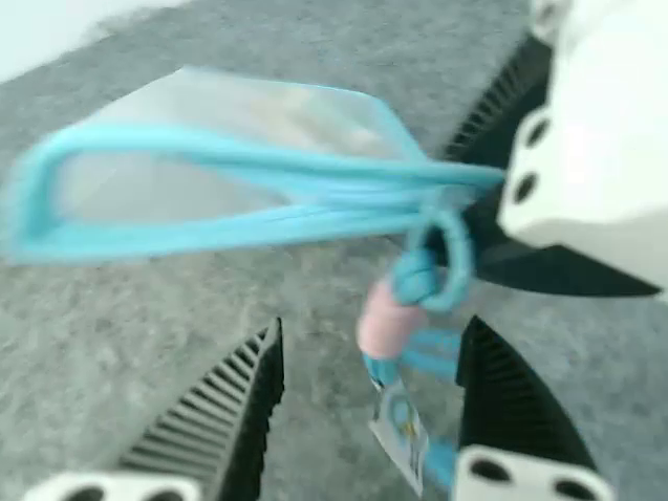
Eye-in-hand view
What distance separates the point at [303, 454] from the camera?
18.5cm
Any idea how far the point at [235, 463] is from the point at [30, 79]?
38.0cm
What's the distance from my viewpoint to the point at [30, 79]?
35.3cm
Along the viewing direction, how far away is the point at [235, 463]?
8.1cm
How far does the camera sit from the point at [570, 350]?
18.8cm
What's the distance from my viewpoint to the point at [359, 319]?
20.9cm
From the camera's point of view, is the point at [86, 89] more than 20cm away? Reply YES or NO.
YES
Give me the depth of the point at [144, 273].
23.9cm
